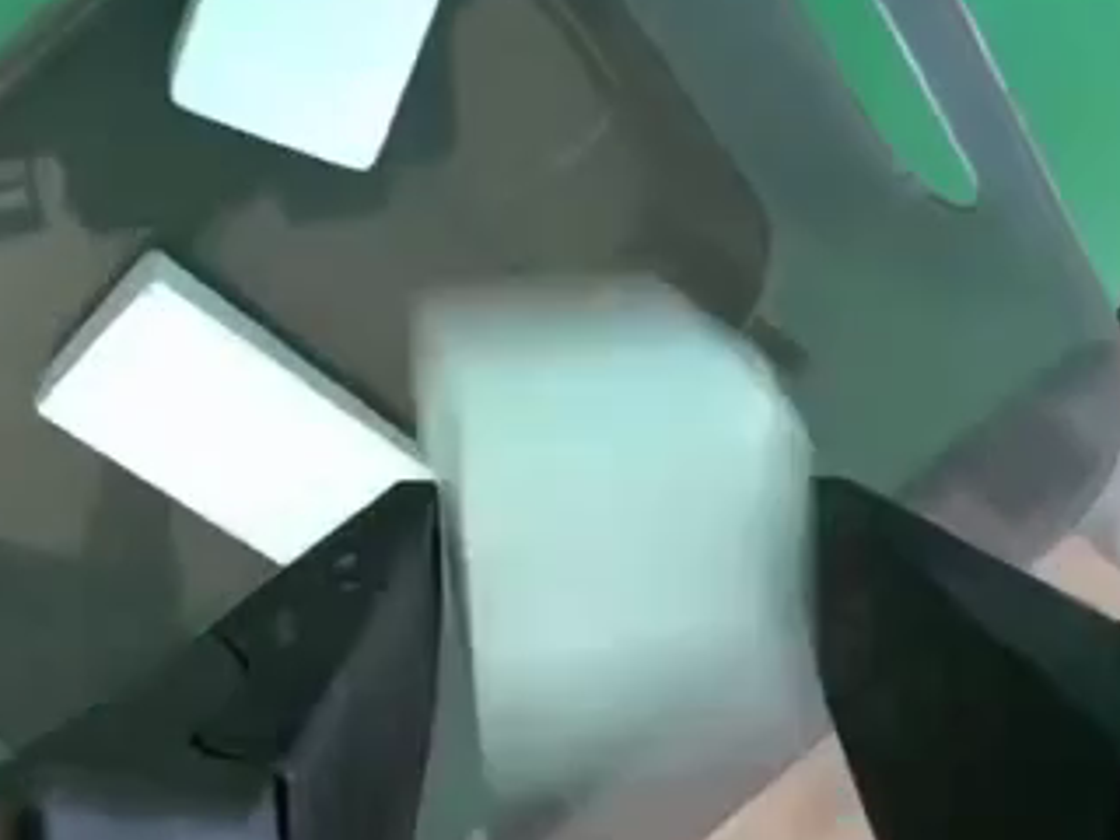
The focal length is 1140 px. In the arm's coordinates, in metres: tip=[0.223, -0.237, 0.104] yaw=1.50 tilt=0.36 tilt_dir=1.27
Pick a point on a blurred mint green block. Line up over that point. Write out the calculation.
Blurred mint green block: pixel (614, 537)
Where the gripper would land: (614, 534)
Offset right in the image ≈ -0.007 m
Offset up in the image ≈ 0.009 m
Image right, in the arm's axes = (cos(yaw), sin(yaw)) = (cos(1.50), sin(1.50)) = (0.071, 0.997)
Image up, in the arm's axes = (-sin(yaw), cos(yaw)) = (-0.997, 0.071)
Move = offset right × image right + offset up × image up = -0.007 × (0.071, 0.997) + 0.009 × (-0.997, 0.071) = (-0.009, -0.006) m
Goal = tip + move = (0.223, -0.237) + (-0.009, -0.006) = (0.214, -0.243) m
Distance to move = √((-0.009)² + (-0.006)²) = 0.011 m
Lined up to begin with (within 0.02 m)? 0.011 < 0.02, so yes
